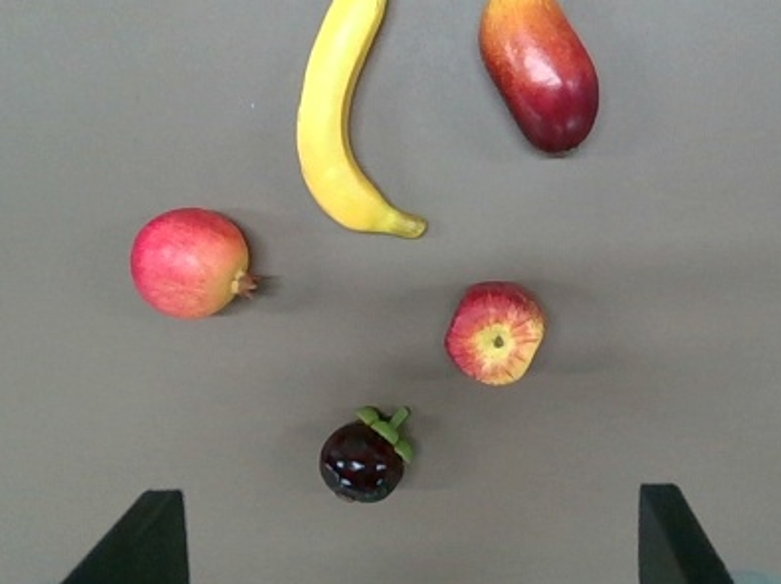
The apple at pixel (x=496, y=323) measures 0.060 metres across.
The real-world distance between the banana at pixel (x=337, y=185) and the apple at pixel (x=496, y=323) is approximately 0.145 metres.
